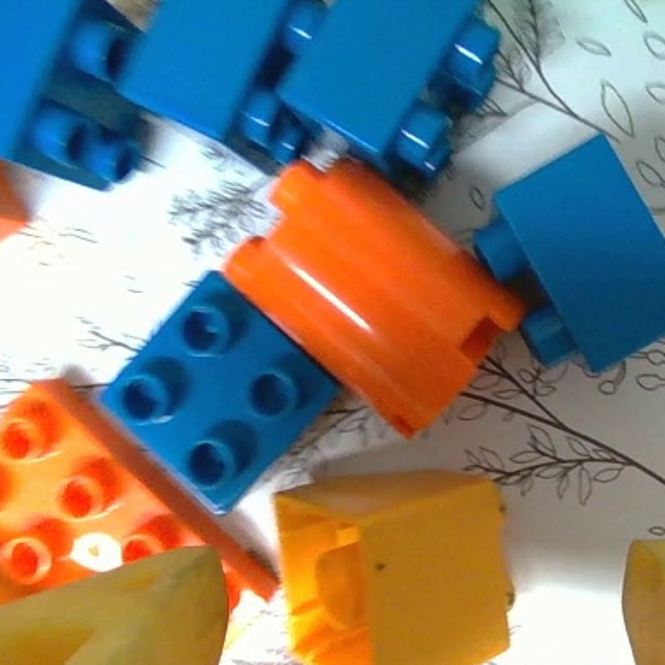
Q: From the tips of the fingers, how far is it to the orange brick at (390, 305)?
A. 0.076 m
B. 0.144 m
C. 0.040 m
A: C.
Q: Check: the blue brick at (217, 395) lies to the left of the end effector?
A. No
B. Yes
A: B.
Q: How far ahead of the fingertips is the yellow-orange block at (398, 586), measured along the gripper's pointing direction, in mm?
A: 10 mm.
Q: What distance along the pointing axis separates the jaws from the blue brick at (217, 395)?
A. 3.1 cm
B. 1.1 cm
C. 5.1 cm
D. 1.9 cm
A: A.
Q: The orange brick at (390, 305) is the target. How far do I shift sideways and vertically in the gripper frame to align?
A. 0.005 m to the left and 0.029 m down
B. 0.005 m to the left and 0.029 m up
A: B.
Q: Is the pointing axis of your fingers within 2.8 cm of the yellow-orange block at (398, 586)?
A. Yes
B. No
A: A.
